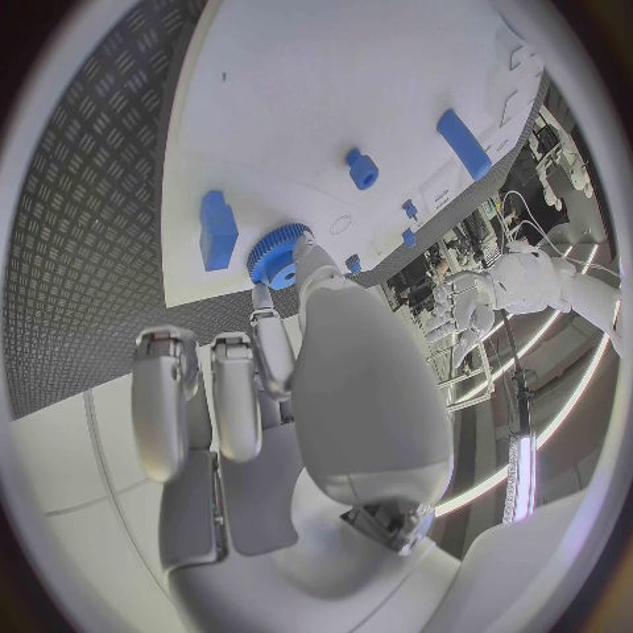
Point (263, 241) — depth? approximately 11.8 centimetres
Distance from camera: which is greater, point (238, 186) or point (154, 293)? point (154, 293)
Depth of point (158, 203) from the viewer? approximately 6.0 centimetres
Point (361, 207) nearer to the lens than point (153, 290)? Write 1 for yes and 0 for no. 0
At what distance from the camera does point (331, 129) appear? approximately 6.2 centimetres
